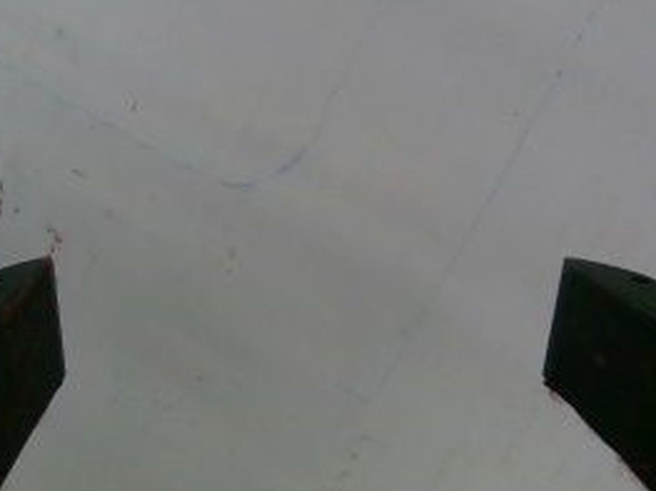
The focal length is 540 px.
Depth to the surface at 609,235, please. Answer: ~0.216 m
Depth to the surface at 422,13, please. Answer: ~0.214 m
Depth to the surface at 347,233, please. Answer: ~0.223 m
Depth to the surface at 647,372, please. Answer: ~0.082 m
